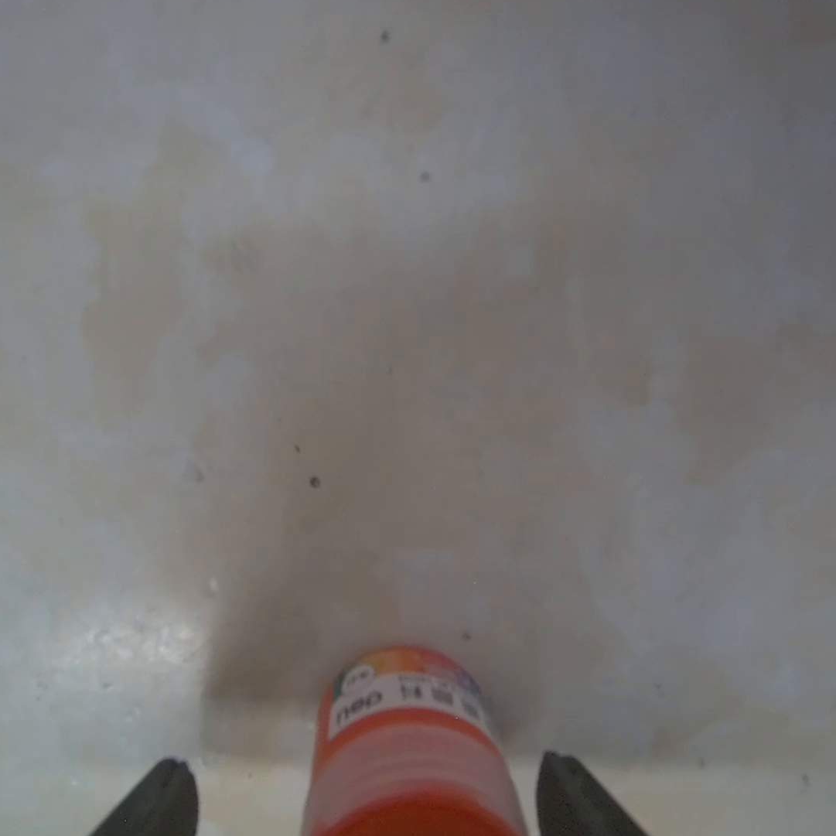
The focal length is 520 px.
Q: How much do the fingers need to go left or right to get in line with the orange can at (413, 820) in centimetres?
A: 0.6 centimetres right
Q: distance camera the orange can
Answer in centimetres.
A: about 7.2 centimetres
